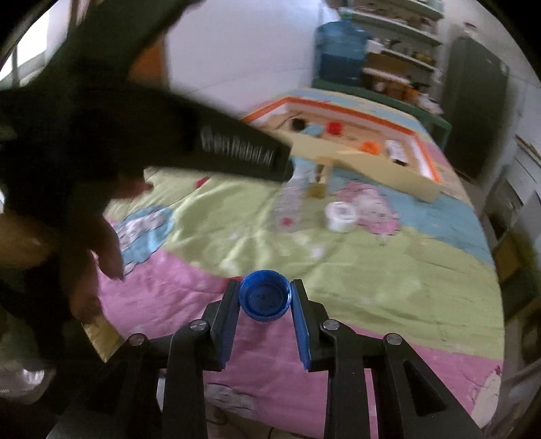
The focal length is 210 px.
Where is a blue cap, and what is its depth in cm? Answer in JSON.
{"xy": [265, 291], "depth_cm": 11.4}
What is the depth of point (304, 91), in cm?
63.6
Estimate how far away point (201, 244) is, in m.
0.167
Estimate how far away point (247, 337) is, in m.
0.118
